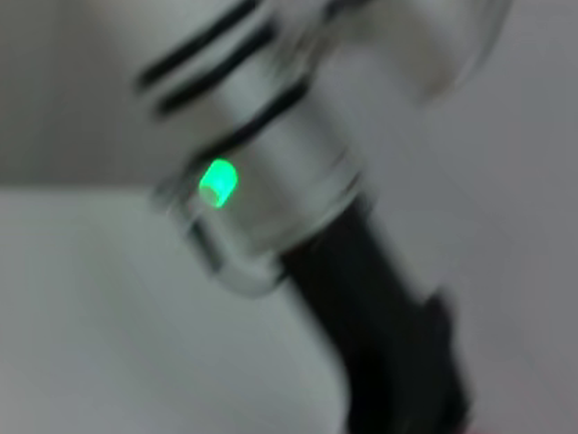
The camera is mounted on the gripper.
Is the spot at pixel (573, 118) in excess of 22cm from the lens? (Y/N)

Y

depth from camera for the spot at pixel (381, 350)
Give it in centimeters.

Approximately 37.5cm

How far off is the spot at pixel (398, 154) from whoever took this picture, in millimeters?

Approximately 688mm

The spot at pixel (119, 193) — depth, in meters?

Approximately 0.891m

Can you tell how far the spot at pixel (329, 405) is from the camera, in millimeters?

Approximately 686mm

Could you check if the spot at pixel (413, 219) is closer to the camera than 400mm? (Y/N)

N

